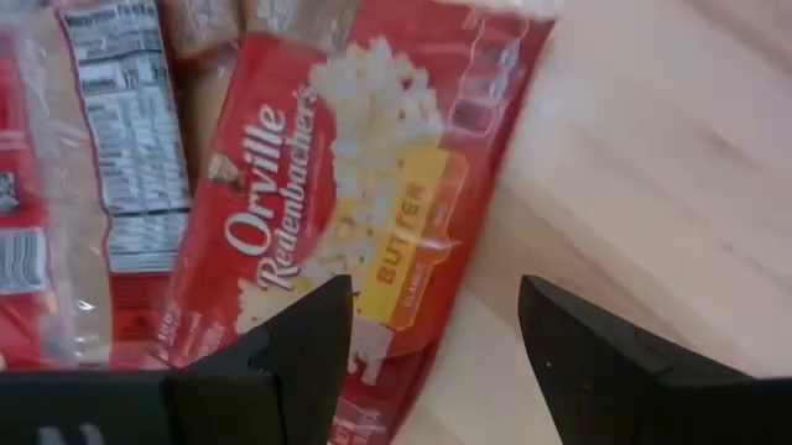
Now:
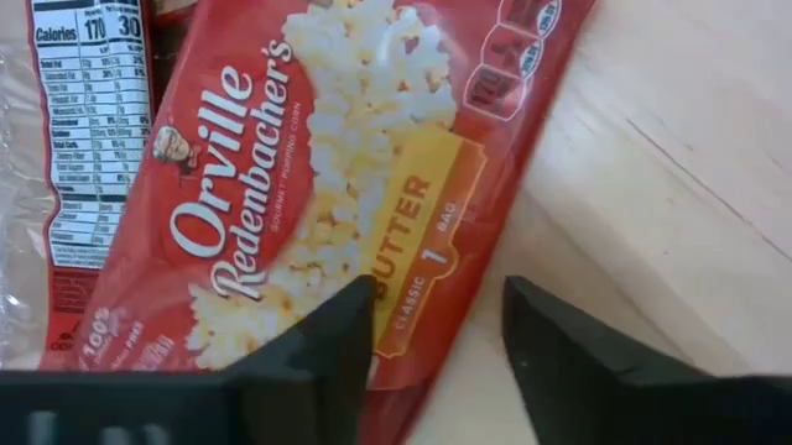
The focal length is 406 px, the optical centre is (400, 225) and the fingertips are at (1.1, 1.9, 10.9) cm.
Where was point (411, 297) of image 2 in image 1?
[415, 280]
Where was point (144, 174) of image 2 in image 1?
[201, 193]
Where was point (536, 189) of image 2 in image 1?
[511, 184]
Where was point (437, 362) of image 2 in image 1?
[438, 329]
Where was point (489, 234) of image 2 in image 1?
[474, 224]
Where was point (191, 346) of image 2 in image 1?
[239, 331]
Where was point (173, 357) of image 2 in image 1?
[226, 340]
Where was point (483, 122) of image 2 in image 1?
[464, 139]
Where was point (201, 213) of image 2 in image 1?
[250, 220]
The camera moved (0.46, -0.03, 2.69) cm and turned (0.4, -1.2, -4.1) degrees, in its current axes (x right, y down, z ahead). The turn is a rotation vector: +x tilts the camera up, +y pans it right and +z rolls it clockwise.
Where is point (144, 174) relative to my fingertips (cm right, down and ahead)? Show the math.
Same point in image 1: (201, 193)
Lens distortion: small
Corrected for the turn = (201, 193) rotated by (-0.4, 1.2, 4.1) degrees = (214, 182)
Shift in x = 214 - 144 = 70 px
Pixels from centre = 214 - 400 = -186 px
Depth = (focal length · move right - pixels from centre · move ahead) / shift = (406 · 0.46 - (-186) · 2.69) / 70 = (186.76 - (-500.34)) / 70 = 687.1 / 70 = 9.8 cm
Right of the camera = (x - centre x) · depth / focal length = (144 - 400) · 9.8 / 406 = -6.2 cm
Down from the camera = (y - centre y) · depth / focal length = (174 - 225) · 9.8 / 406 = -1.2 cm
From the fingertips = (right, down, depth) - fingertips = (-6.2, -1.2, 9.8) - (1.1, 1.9, 10.9) = (-7.3, -3.1, -1.1) cm
Would closing now pinch that exact spot? no
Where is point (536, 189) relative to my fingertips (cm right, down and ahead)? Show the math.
Same point in image 1: (511, 184)
Lens distortion: small
Corrected for the turn = (511, 184) rotated by (-0.4, 1.2, 4.1) degrees = (523, 195)
Shift in x = 523 - 536 = -13 px
Pixels from centre = 523 - 400 = 123 px
Depth = (focal length · move right - pixels from centre · move ahead) / shift = (406 · 0.46 - 123 · 2.69) / (-13) = (186.76 - 330.87) / (-13) = -144.11 / (-13) = 11.1 cm
Right of the camera = (x - centre x) · depth / focal length = (536 - 400) · 11.1 / 406 = 3.7 cm
Down from the camera = (y - centre y) · depth / focal length = (189 - 225) · 11.1 / 406 = -1.0 cm
From the fingertips = (right, down, depth) - fingertips = (3.7, -1.0, 11.1) - (1.1, 1.9, 10.9) = (2.6, -2.9, 0.2) cm
Would closing now pinch that exact spot? no
